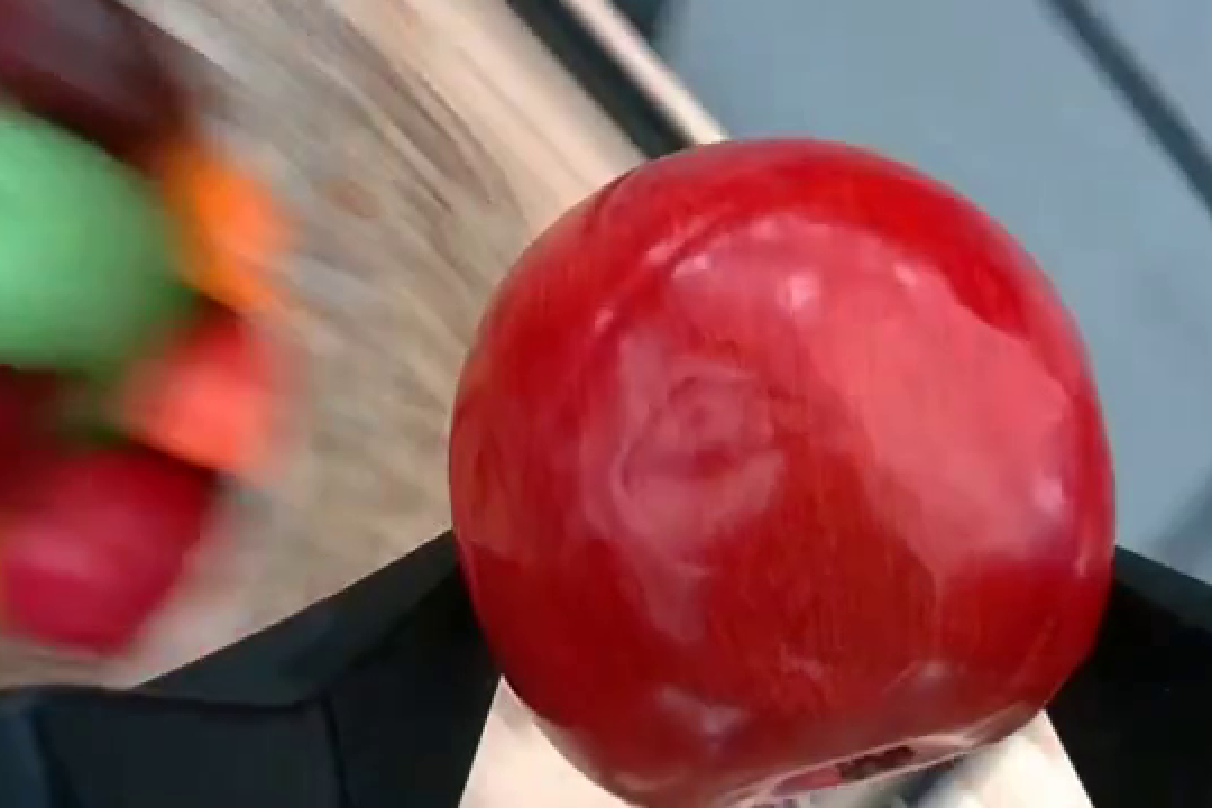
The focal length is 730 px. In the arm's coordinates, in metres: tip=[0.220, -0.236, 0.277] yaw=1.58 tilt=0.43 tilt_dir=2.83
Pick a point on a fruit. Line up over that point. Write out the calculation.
Fruit: at (779, 467)
Spot straight below the gripper: (767, 534)
Gap right in the image ≈ -0.009 m
Gap up in the image ≈ 0.011 m
Image right, in the arm's axes = (cos(yaw), sin(yaw)) = (cos(1.58), sin(1.58)) = (-0.009, 1.000)
Image up, in the arm's axes = (-sin(yaw), cos(yaw)) = (-1.000, -0.009)
Move = gap right · image right + gap up · image up = -0.009 · (-0.009, 1.000) + 0.011 · (-1.000, -0.009) = (-0.011, -0.009) m
New position = tip + move = (0.220, -0.236) + (-0.011, -0.009) = (0.209, -0.245) m
Length of the move = √((-0.011)² + (-0.009)²) = 0.014 m
Lined up before moving (within 0.02 m)? 0.014 < 0.02, so yes
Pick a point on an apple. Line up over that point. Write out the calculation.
Apple: at (97, 537)
Spot straight below the gripper: (767, 534)
Gap right in the image ≈ -0.204 m
Gap up in the image ≈ -0.022 m
Image right, in the arm's axes = (cos(yaw), sin(yaw)) = (cos(1.58), sin(1.58)) = (-0.009, 1.000)
Image up, in the arm's axes = (-sin(yaw), cos(yaw)) = (-1.000, -0.009)
Move = gap right · image right + gap up · image up = -0.204 · (-0.009, 1.000) + (-0.022) · (-1.000, -0.009) = (0.024, -0.204) m
New position = tip + move = (0.220, -0.236) + (0.024, -0.204) = (0.244, -0.440) m
Length of the move = √(0.024² + (-0.204)²) = 0.205 m
Lined up before moving (within 0.02 m)? 0.205 ≥ 0.02, so no
